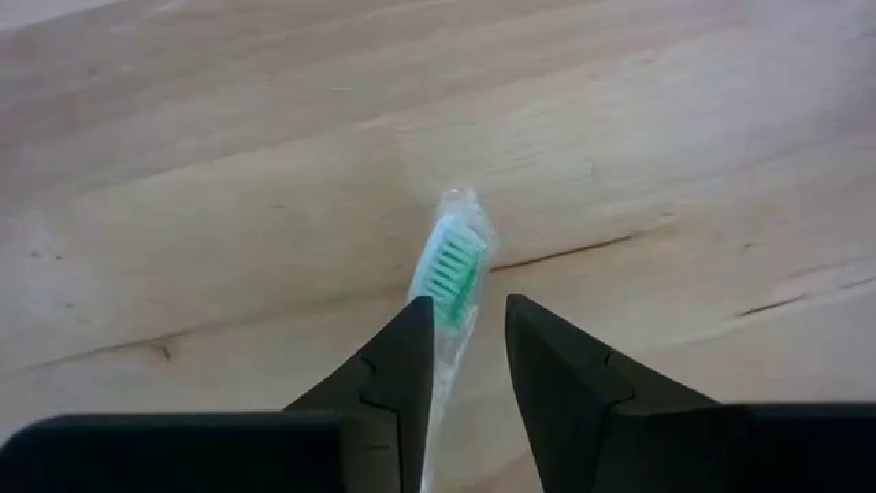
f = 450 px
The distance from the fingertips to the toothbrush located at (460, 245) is one inch.
